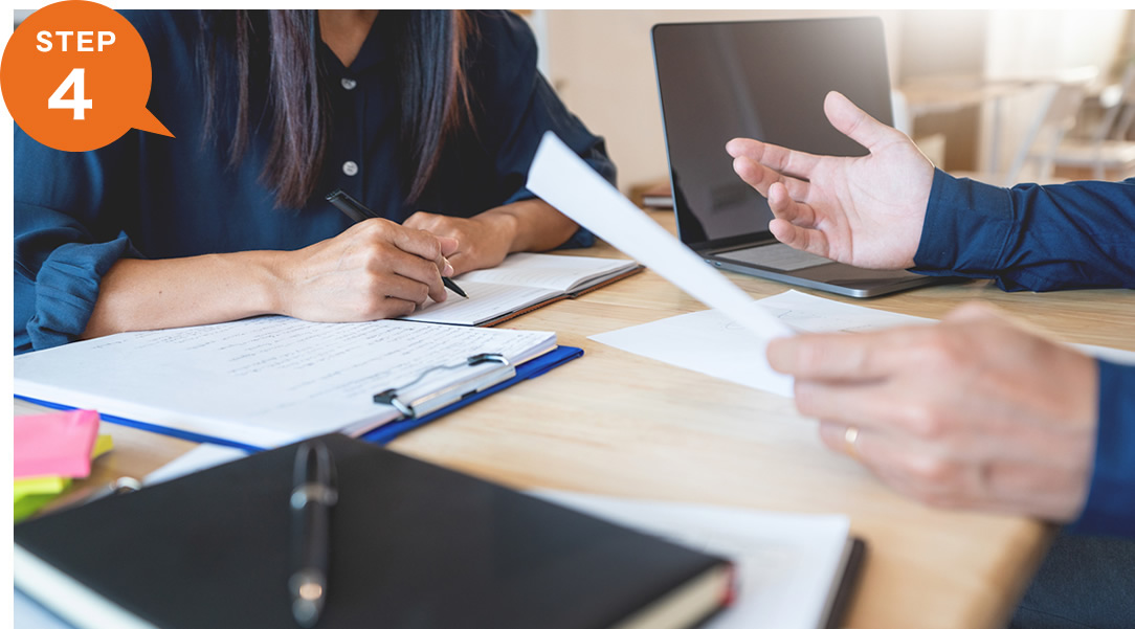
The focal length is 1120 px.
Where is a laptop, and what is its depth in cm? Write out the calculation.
Pixel: (765, 110)
Edge pixels: (756, 22), (776, 278)
Apparent span = √((776 − 756)² + (278 − 22)²) = 257 px
True span ≈ 20.3 cm
Distance = focal length × true span / apparent span = 1120 × 20.3 / 257 = 88.5 cm
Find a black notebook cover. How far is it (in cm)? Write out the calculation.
Pixel: (372, 553)
Edge pixels: (14, 536), (724, 564)
Apparent span = √((724 − 14)² + (564 − 536)²) = 711 px
True span ≈ 24.1 cm
Distance = focal length × true span / apparent span = 1120 × 24.1 / 711 = 38.0 cm
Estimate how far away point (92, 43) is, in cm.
81.0
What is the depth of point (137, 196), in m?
0.854
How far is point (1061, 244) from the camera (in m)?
0.728
